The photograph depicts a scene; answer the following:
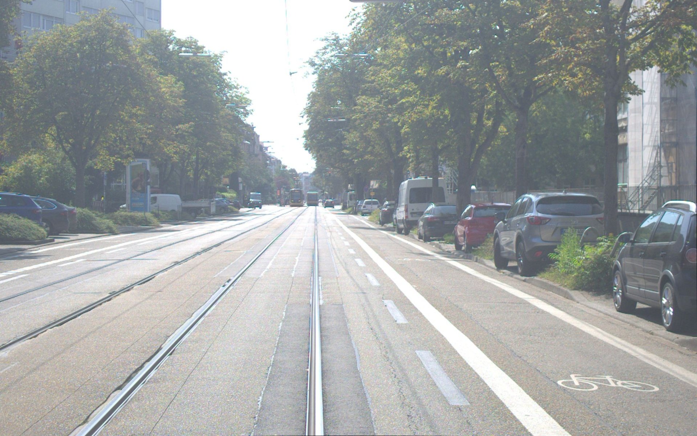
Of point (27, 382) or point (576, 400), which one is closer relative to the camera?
point (576, 400)

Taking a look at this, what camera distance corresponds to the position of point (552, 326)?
1494cm

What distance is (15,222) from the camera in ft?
126

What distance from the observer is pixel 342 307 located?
1665 cm

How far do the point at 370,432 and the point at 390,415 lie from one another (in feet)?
2.24

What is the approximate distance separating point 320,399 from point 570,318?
7214 millimetres

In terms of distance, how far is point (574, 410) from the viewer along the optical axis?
29.7 ft

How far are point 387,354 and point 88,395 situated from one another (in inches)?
133

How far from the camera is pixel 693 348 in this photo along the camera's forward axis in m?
13.3

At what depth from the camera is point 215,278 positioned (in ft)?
72.4

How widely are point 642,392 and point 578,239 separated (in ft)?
38.5

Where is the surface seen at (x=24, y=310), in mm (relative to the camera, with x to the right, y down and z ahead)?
(-4175, 1249, 16154)

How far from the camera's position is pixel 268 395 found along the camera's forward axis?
30.9 ft

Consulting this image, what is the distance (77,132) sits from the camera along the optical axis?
64103 millimetres

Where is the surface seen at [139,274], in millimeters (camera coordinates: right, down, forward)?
(-3808, 1122, 22909)

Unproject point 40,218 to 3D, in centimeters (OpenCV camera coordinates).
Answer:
(-968, 16, 3943)

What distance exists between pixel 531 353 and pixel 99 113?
5283 centimetres

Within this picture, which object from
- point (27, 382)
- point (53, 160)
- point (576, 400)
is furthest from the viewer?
point (53, 160)

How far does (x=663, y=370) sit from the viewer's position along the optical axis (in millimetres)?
11400

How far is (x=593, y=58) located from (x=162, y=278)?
856 centimetres

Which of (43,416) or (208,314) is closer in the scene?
(43,416)

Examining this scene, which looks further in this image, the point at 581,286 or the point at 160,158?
the point at 160,158

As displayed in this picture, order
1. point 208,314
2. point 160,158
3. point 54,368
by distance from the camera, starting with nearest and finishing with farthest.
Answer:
point 54,368 < point 208,314 < point 160,158
